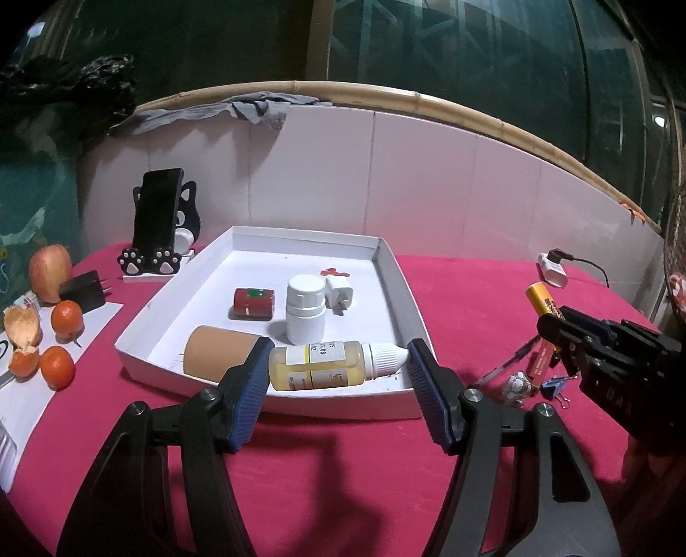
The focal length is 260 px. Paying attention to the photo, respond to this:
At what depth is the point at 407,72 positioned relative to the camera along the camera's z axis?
49.2cm

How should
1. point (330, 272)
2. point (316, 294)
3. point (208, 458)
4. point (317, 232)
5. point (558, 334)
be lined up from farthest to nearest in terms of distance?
1. point (317, 232)
2. point (330, 272)
3. point (316, 294)
4. point (558, 334)
5. point (208, 458)

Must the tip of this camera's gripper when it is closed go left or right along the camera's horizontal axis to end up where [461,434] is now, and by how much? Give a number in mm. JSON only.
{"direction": "right", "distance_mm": 35}

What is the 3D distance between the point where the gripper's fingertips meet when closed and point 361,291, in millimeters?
211

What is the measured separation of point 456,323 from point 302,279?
0.628ft

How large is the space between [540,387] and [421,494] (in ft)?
0.546

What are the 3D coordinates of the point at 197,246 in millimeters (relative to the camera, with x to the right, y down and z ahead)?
(-253, -61, 419)

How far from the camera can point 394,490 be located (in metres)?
0.123

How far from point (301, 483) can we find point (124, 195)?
0.533 metres

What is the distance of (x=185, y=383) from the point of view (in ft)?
0.491

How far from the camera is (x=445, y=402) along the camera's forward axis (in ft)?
0.236

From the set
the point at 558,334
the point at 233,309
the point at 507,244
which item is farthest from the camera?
the point at 507,244

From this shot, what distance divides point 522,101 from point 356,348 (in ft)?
3.010

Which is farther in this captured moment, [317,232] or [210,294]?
[317,232]

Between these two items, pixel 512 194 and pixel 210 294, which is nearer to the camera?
pixel 210 294

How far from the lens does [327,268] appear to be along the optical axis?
0.391m

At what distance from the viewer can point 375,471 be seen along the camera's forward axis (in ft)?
0.447

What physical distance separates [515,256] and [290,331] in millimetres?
525

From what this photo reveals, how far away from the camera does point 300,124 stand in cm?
36.0

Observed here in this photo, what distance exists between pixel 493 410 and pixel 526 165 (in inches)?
22.26

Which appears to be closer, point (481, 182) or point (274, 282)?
point (274, 282)

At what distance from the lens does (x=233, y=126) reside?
1.132 feet

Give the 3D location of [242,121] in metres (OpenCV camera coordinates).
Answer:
(-0.153, -0.252, 0.344)

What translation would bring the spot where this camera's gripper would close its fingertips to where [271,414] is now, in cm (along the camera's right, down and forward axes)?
(-4.9, 6.3, 3.9)

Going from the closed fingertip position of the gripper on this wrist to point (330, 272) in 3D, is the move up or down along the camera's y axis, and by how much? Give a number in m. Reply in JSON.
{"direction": "up", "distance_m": 0.046}

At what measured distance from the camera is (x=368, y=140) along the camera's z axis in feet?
1.249

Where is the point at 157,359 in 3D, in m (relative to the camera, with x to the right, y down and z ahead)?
(-0.165, 0.072, 0.191)
